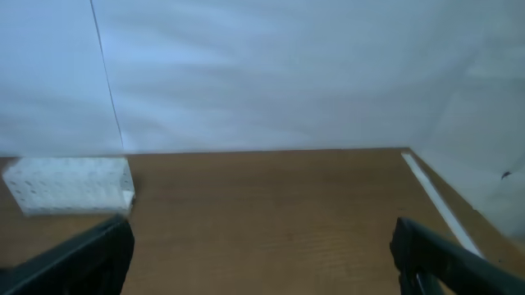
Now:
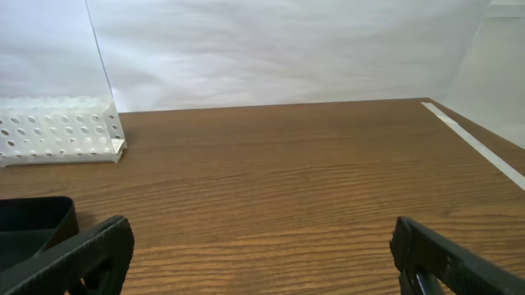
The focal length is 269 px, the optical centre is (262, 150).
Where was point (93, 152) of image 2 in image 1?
[108, 208]
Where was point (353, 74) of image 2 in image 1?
[340, 126]
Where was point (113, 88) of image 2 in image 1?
[123, 134]
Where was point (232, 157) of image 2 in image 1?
[227, 214]
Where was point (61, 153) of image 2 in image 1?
[79, 208]
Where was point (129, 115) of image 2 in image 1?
[136, 157]
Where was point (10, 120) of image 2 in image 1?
[38, 182]
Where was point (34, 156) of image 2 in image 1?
[55, 209]
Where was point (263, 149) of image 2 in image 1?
[255, 205]
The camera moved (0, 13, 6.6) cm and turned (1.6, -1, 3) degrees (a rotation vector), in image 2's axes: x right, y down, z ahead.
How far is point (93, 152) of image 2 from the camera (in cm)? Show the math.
Same point in image 1: (108, 208)
Lens distortion: small
With the camera's turn undone = (108, 208) rotated by (-1.6, 1, -3) degrees = (117, 223)
Parallax in y = 223 - 152 = 71 px
Pixels from centre = 223 - 150 = 73 px
Depth = (focal length * move down - pixels from centre * move ahead) / parallax = (269 * 13 - 73 * 6.6) / 71 = (3497 - 481.8) / 71 = 3015.2 / 71 = 42.5 cm
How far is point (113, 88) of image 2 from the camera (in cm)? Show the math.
Same point in image 1: (123, 134)
Lens distortion: small
With the camera's turn undone = (123, 134) rotated by (-1.6, 1, -3) degrees = (129, 149)
Parallax in y = 149 - 88 = 61 px
Pixels from centre = 149 - 150 = -1 px
Depth = (focal length * move down - pixels from centre * move ahead) / parallax = (269 * 13 - (-1) * 6.6) / 61 = (3497 - (-6.6)) / 61 = 3503.6 / 61 = 57.4 cm
